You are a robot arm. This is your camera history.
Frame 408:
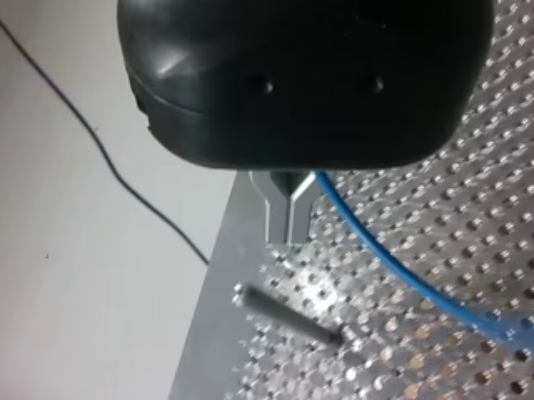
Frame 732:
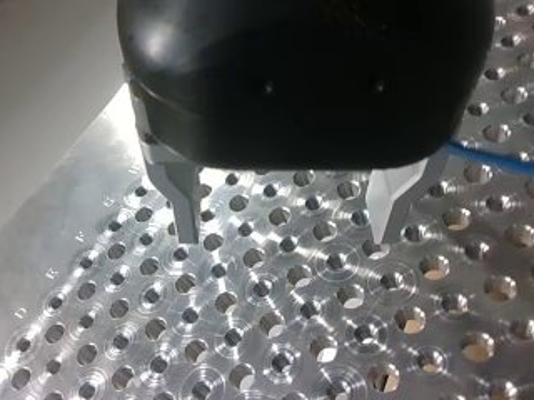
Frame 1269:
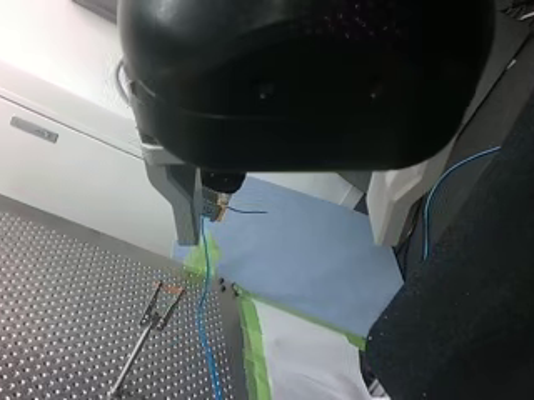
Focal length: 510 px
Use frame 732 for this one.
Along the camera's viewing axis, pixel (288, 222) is 19.5 centimetres out.
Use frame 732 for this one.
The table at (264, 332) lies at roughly 17.2 centimetres from the camera.
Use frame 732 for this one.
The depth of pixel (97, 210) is 23.1 centimetres.
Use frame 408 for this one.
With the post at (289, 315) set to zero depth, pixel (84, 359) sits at 95.7 centimetres.
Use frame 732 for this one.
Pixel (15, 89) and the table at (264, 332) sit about 182.6 centimetres from each other.
